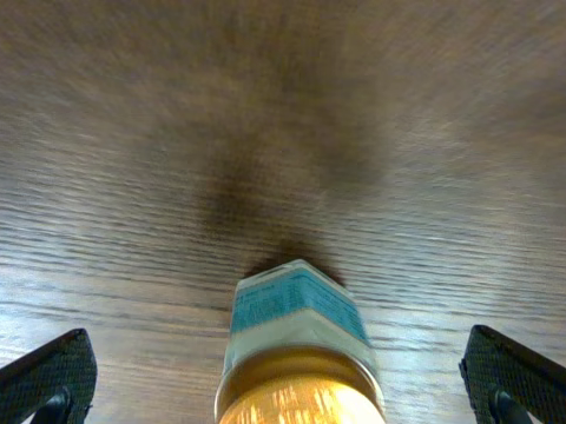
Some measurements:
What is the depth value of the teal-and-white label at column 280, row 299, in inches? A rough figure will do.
About 4 inches.
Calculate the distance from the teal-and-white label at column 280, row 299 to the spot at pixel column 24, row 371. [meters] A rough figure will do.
About 0.06 meters.
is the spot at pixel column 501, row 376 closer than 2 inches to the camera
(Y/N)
N.
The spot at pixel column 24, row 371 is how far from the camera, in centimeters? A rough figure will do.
About 7 centimeters.
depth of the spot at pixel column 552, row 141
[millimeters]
About 117 millimeters.
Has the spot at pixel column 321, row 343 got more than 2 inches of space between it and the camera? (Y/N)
Y.
